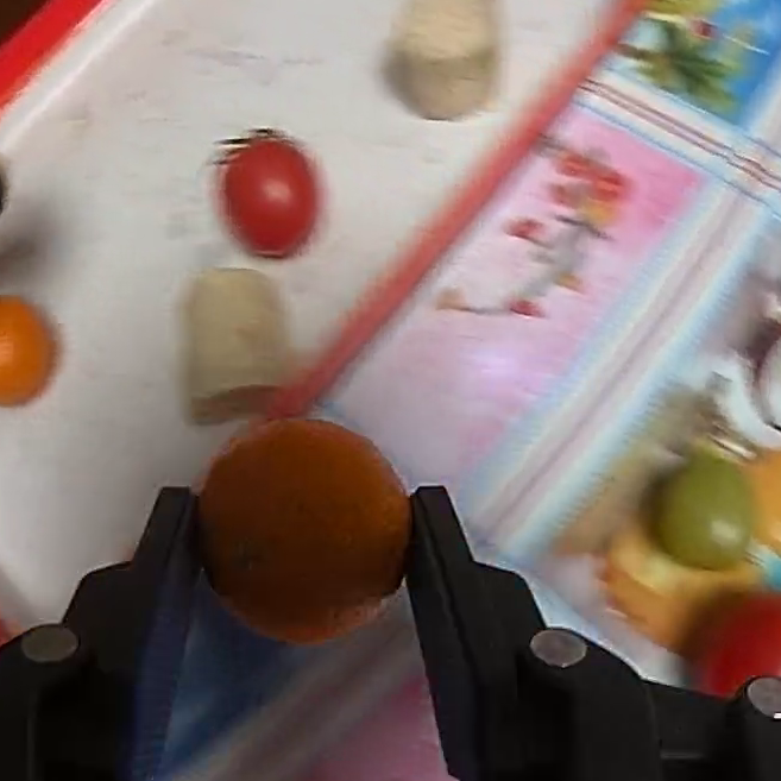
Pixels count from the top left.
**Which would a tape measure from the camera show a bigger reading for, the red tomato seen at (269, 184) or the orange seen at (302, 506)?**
The red tomato.

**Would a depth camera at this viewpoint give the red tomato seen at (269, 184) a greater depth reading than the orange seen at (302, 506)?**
Yes.

